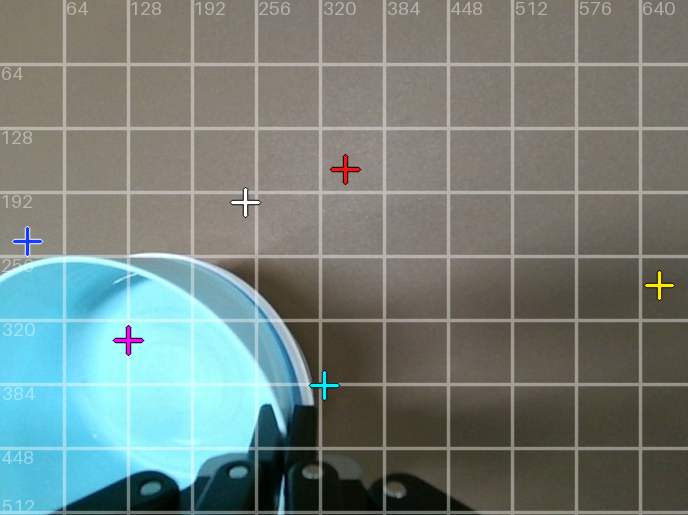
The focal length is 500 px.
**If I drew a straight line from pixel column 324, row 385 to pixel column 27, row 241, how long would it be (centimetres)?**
about 17.1 centimeters

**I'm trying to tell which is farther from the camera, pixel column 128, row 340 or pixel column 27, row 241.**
pixel column 27, row 241

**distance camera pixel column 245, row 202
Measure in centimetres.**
about 21.9 centimeters

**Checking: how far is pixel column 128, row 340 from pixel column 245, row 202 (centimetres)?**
about 7.5 centimeters

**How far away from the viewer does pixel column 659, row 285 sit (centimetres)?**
about 18.3 centimeters

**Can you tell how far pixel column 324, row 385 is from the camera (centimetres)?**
about 21.5 centimeters

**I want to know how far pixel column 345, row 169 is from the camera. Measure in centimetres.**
about 20.8 centimeters

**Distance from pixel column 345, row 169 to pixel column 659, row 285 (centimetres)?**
about 12.5 centimeters

